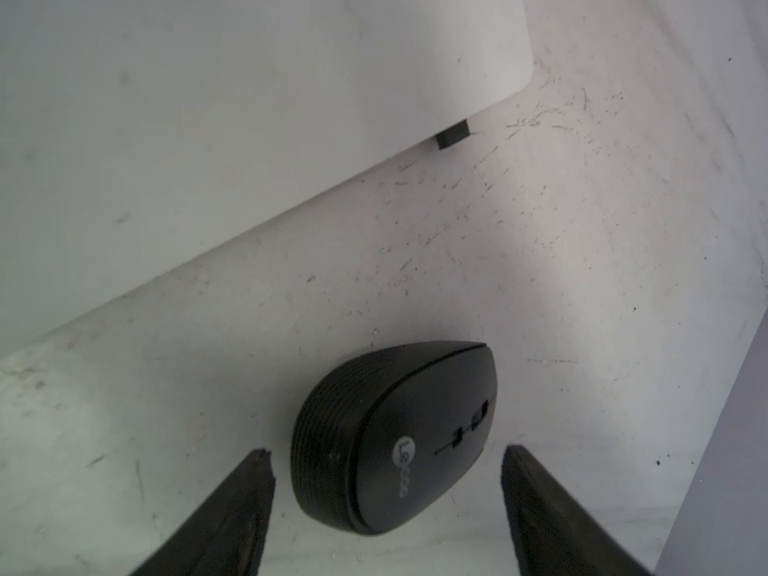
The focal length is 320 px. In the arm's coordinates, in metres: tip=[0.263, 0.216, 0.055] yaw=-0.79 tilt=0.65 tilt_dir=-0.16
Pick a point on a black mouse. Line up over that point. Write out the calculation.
Black mouse: at (394, 438)
Going straight down, the gripper lands at: (375, 452)
Error right in the image ≈ 0.008 m
Error up in the image ≈ 0.002 m
Image right, in the arm's axes = (cos(yaw), sin(yaw)) = (cos(-0.79), sin(-0.79)) = (0.704, -0.710)
Image up, in the arm's axes = (-sin(yaw), cos(yaw)) = (0.710, 0.704)
Move = error right * image right + error up * image up = 0.008 * (0.704, -0.710) + 0.002 * (0.710, 0.704) = (0.007, -0.004) m
Target = tip + move = (0.263, 0.216) + (0.007, -0.004) = (0.270, 0.212) m
Distance to move = sqrt(0.007^2 + (-0.004)^2) = 0.008 m
Lined up before the move (within 0.02 m)? 0.008 < 0.02, so yes
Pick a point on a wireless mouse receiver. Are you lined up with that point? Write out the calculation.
Wireless mouse receiver: at (451, 135)
Going straight down, the gripper lands at: (375, 452)
Error right in the image ≈ 0.045 m
Error up in the image ≈ 0.101 m
Image right, in the arm's axes = (cos(yaw), sin(yaw)) = (cos(-0.79), sin(-0.79)) = (0.704, -0.710)
Image up, in the arm's axes = (-sin(yaw), cos(yaw)) = (0.710, 0.704)
Move = error right * image right + error up * image up = 0.045 * (0.704, -0.710) + 0.101 * (0.710, 0.704) = (0.103, 0.039) m
Target = tip + move = (0.263, 0.216) + (0.103, 0.039) = (0.366, 0.255) m
Distance to move = sqrt(0.103^2 + 0.039^2) = 0.110 m
Lined up (within 0.02 m)? 0.110 >= 0.02, so no
